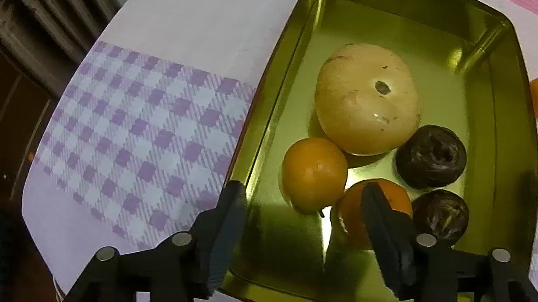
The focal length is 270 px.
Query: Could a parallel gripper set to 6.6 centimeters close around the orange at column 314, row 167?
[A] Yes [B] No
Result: A
